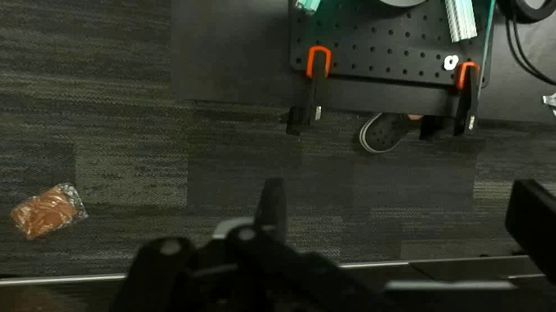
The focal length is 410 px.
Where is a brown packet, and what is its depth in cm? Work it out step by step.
Location: (47, 213)
Edges: (39, 194), (56, 230)
Size in the image = sqrt((56 - 39)**2 + (230 - 194)**2) = 40 px
Actual size ~ 11.4 cm
Distance = focal length * actual size / size in the image = 410 * 11.4 / 40 = 116.8 cm
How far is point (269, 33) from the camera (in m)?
0.544
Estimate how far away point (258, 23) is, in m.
0.539
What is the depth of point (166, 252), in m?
0.104
